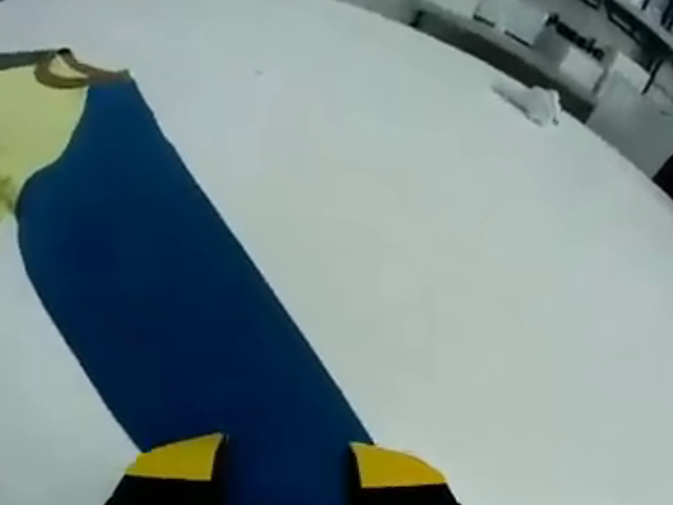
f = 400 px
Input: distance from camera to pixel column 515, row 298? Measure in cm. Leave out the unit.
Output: 29.8
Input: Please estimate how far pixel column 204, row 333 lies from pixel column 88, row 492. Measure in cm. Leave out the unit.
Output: 10.4
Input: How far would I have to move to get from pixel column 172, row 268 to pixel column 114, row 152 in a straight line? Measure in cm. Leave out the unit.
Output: 12.3
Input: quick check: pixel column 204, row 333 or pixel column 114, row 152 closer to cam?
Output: pixel column 204, row 333
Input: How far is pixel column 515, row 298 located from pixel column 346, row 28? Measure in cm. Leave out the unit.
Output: 58.4
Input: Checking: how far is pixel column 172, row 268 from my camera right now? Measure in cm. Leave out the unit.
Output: 21.6
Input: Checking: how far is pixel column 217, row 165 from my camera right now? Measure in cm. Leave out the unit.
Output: 29.2
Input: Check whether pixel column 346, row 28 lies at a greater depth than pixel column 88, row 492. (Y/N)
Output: Y
